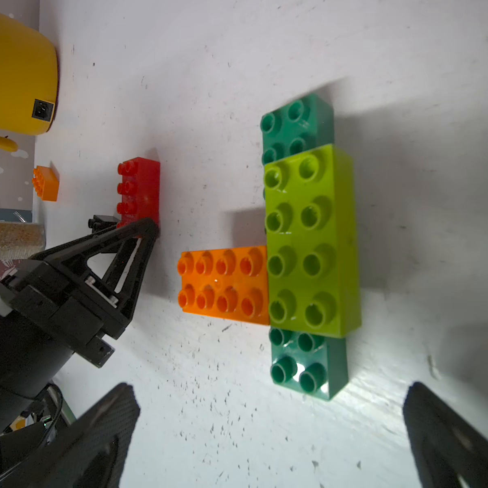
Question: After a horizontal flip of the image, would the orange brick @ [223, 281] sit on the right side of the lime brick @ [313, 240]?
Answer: yes

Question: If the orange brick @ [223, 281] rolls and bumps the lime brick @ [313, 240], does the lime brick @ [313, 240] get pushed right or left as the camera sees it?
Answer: right

